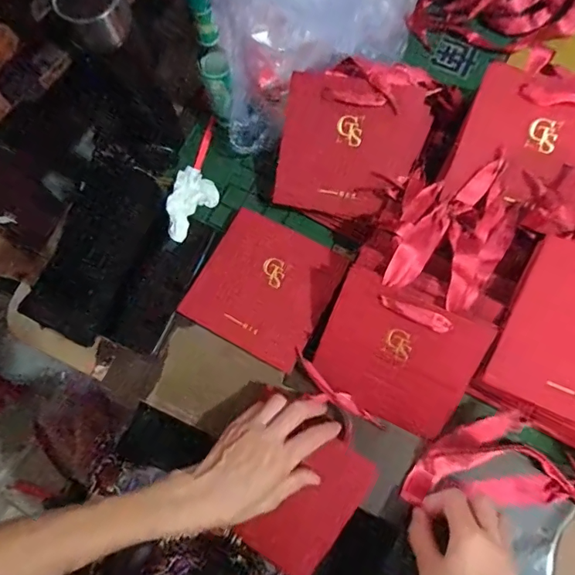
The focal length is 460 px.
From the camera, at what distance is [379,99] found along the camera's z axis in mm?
468

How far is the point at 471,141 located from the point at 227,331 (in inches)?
12.27

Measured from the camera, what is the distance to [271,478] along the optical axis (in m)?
0.39

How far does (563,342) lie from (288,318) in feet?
0.83

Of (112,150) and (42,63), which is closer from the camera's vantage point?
(42,63)

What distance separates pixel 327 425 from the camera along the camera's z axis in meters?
0.44

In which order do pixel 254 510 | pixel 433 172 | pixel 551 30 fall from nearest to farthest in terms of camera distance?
pixel 254 510 < pixel 433 172 < pixel 551 30

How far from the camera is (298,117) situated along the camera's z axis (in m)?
0.48

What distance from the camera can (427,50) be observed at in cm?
59.4

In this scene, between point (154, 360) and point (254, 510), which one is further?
point (154, 360)

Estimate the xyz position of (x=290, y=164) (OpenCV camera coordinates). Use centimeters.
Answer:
(0.4, -13.3, 49.6)

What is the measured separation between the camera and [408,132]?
479 millimetres

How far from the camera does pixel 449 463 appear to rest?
0.44 metres

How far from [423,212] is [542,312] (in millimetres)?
136

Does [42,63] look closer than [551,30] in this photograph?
Yes

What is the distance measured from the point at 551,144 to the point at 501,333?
0.19 meters

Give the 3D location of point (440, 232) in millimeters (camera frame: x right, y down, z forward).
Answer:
(143, -52, 431)

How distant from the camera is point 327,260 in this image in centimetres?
49.7

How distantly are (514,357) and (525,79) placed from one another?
26.3cm

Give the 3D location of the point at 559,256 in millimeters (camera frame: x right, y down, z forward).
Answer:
(231, -26, 389)

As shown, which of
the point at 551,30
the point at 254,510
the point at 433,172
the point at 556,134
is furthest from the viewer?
the point at 551,30

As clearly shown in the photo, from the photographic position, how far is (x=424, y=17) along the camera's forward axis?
60.4 cm

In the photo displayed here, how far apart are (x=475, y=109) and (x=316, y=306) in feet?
0.83
